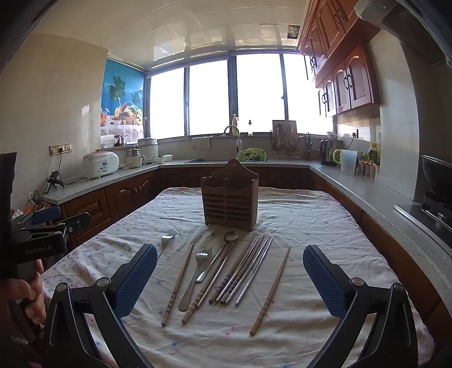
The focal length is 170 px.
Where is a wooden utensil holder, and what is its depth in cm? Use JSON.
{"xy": [229, 196], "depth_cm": 45.8}
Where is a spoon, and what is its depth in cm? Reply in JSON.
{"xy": [230, 237], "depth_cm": 42.7}
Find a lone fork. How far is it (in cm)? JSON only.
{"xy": [167, 240], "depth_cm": 40.3}
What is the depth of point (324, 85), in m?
1.345
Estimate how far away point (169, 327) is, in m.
0.181
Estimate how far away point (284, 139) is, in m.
1.683
